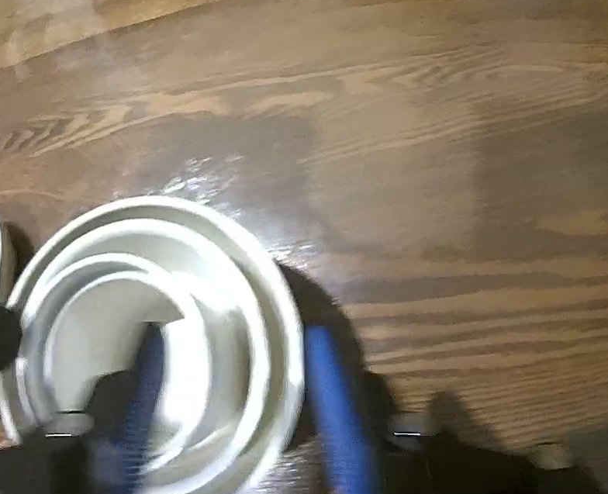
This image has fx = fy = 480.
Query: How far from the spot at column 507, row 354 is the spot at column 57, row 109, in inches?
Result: About 12.6 in
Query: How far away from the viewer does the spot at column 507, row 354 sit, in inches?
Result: About 8.1 in
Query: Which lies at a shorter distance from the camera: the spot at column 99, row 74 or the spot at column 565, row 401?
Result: The spot at column 565, row 401
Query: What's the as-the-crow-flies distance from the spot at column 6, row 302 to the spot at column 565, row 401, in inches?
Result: About 11.8 in
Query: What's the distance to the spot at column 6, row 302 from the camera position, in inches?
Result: About 9.3 in
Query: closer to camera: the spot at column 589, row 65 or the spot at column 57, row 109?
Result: The spot at column 589, row 65
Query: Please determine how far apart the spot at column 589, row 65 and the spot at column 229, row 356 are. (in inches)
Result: About 10.3 in
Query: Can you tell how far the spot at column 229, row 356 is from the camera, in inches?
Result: About 6.5 in
